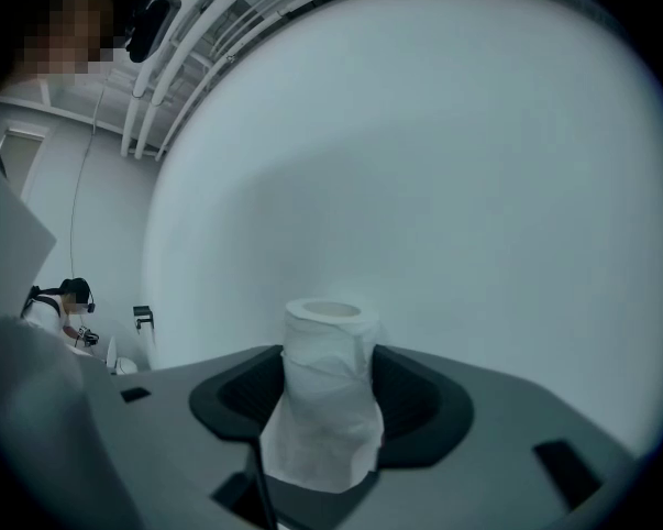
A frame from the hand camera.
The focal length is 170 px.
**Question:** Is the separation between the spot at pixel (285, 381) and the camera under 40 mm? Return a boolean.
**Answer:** false

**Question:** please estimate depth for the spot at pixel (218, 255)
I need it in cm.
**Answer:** 22.4 cm

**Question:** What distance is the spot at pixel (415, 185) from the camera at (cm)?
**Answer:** 10.8 cm

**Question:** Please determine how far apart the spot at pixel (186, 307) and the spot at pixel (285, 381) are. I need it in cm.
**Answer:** 35.0 cm

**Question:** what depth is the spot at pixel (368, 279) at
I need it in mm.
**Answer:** 120 mm

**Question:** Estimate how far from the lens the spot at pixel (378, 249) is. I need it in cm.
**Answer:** 11.8 cm

